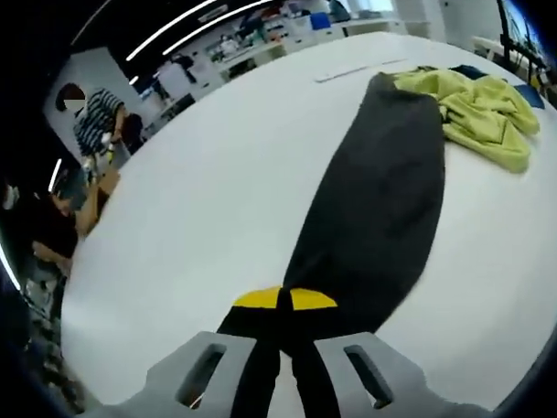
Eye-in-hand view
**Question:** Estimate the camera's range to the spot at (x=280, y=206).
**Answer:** 7.8 inches.

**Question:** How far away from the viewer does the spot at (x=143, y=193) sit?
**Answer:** 16.4 inches, roughly.

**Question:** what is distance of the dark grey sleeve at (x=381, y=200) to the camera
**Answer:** Maybe 5.7 inches.

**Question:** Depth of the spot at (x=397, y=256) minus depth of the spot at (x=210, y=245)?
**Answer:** Approximately -3.6 inches.

